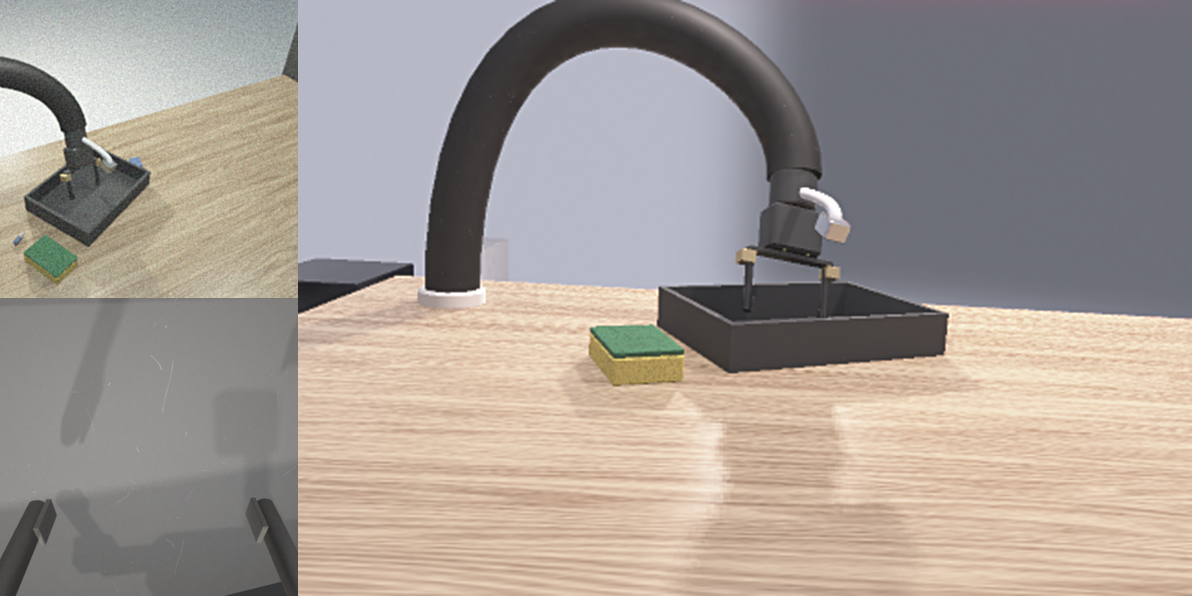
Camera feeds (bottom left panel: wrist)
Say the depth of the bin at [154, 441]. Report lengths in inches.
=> Roughly 5.6 in
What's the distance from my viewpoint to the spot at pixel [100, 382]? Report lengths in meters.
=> Roughly 0.129 m
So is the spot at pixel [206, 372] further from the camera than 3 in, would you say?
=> Yes
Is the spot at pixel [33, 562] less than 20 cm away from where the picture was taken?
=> Yes
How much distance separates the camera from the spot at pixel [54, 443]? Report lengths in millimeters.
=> Roughly 133 mm
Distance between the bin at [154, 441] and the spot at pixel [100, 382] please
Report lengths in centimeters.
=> Roughly 4.4 cm
